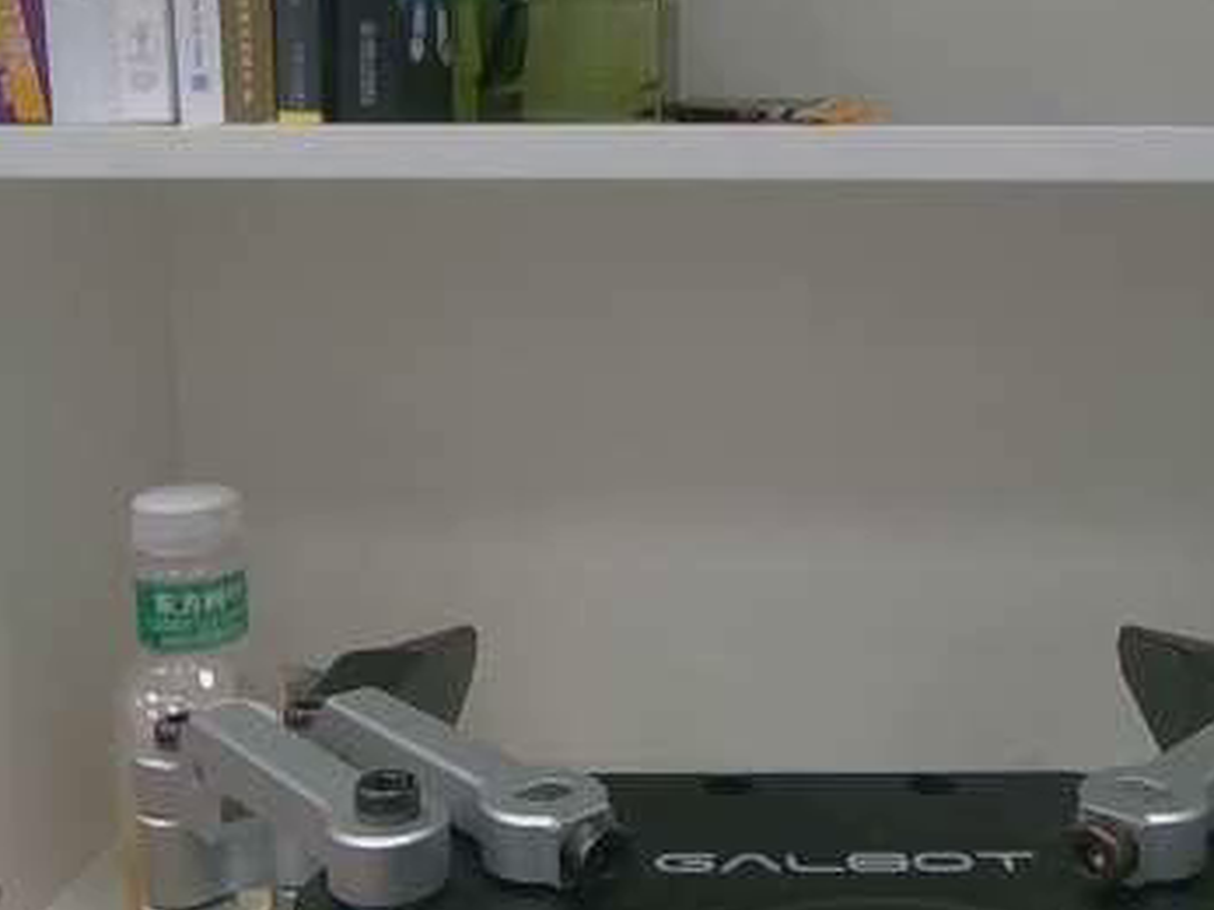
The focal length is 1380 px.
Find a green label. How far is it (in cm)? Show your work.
Position in the image: (183, 617)
Edges: (136, 620), (247, 608)
Size in pixels = √((247 - 136)² + (620 - 608)²) = 112 px
Actual size ≈ 4.1 cm
Depth = focal length · actual size / size in pixels = 1380 · 4.1 / 112 = 50.5 cm
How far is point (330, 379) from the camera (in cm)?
73.6
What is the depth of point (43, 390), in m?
0.613
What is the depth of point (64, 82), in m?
0.533
